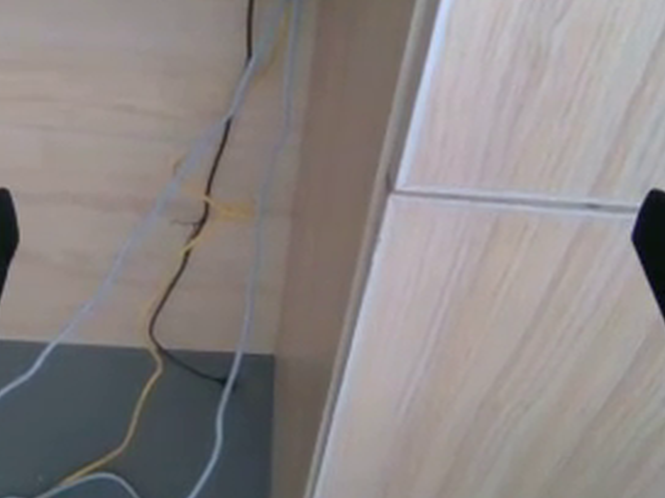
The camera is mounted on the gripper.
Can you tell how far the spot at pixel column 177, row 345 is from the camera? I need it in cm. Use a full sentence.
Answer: The spot at pixel column 177, row 345 sits 129 centimeters from the camera.
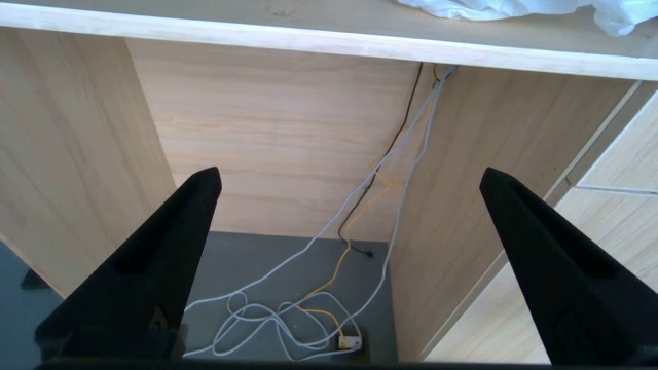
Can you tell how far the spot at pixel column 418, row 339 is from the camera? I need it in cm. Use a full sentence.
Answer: The spot at pixel column 418, row 339 sits 91 centimeters from the camera.
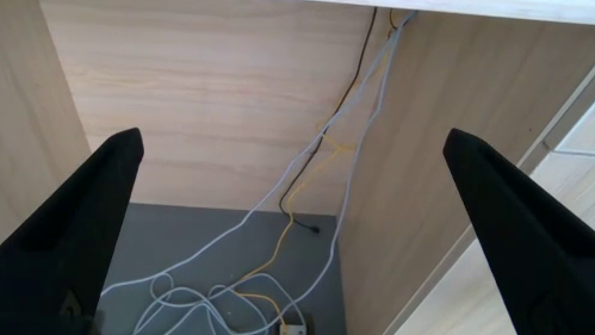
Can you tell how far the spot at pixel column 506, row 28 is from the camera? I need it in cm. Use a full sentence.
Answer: The spot at pixel column 506, row 28 sits 52 centimeters from the camera.
